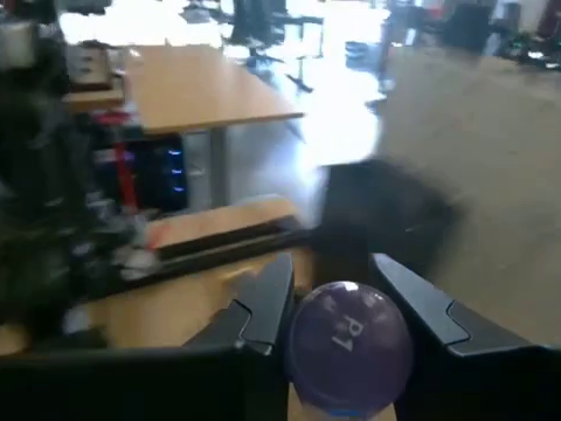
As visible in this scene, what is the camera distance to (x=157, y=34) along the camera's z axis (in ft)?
10.461

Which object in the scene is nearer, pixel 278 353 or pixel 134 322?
pixel 278 353

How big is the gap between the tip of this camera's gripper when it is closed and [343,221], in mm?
184

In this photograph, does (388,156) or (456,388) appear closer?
(456,388)

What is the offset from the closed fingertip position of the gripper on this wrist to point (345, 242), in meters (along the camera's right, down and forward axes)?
(0.031, 0.007, 0.181)

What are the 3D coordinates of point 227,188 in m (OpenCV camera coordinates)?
(-0.301, -0.126, 2.236)

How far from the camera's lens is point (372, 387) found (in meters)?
0.064

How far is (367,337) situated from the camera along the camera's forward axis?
65 millimetres

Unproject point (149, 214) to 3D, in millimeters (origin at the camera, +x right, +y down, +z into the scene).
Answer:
(-739, 22, 2228)

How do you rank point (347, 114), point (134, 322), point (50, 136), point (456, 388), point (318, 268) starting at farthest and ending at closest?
point (347, 114) > point (134, 322) > point (50, 136) > point (318, 268) > point (456, 388)

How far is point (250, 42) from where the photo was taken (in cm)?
354.3

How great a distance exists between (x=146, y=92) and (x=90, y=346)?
181.8 centimetres

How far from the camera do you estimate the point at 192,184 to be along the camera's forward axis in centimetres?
243.2

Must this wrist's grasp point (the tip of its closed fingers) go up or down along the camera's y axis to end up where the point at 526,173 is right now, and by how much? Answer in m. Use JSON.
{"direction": "up", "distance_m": 0.042}

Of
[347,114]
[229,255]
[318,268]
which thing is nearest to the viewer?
[318,268]

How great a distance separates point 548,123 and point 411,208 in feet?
0.334

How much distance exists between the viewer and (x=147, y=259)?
696mm

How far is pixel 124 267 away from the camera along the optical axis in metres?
0.677

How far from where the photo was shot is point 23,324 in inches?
14.15

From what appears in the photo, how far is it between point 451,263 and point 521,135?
0.363 ft

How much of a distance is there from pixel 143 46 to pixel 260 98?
53.31 inches

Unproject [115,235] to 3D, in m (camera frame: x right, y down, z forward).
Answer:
(-0.254, 0.039, 0.612)

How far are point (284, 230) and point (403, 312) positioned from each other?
0.719 m

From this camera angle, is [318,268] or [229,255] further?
[229,255]

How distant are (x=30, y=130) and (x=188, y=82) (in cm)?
186.2

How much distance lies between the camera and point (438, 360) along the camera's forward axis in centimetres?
6.1

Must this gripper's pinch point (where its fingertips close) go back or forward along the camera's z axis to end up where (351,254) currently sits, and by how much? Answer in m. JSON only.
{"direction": "forward", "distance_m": 0.178}
